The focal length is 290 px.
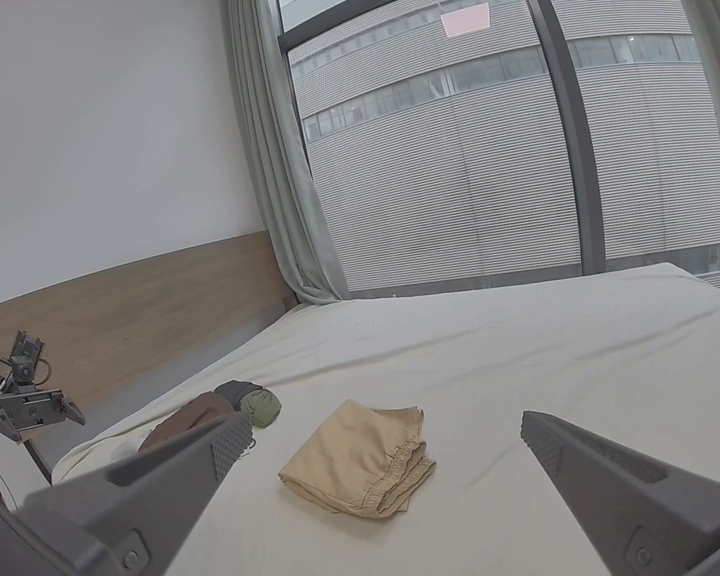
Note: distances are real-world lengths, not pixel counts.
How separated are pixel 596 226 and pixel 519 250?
388mm

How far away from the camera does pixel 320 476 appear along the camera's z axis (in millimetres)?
453

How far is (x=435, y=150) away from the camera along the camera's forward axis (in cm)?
131.3

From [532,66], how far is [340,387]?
157.9 cm

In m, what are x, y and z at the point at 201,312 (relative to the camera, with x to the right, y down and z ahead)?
(-0.694, 0.114, 1.196)

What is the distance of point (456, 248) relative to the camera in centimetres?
141.7

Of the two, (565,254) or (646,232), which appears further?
(565,254)

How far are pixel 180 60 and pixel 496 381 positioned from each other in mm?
2016

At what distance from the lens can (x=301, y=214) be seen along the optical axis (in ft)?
4.964

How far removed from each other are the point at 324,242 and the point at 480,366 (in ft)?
3.603

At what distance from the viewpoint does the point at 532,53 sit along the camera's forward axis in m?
0.972

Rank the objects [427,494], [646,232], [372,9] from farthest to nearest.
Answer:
[372,9] > [646,232] > [427,494]

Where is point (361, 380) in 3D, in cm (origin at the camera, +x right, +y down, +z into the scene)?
(0.2, 25.8, 79.3)

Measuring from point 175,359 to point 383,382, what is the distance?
0.853 m

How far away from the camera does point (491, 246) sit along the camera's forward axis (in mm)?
1347

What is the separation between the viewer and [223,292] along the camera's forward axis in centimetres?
130.7

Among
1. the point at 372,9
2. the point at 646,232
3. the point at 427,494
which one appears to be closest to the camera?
the point at 427,494

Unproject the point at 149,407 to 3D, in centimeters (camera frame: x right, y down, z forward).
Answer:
(-73.6, 41.8, 85.7)

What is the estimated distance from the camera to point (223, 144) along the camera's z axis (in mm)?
1430

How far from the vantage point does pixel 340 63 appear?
52.92 inches

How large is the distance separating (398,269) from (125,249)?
1.284 m

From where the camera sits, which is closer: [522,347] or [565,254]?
[522,347]

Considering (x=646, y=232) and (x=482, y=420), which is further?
(x=646, y=232)
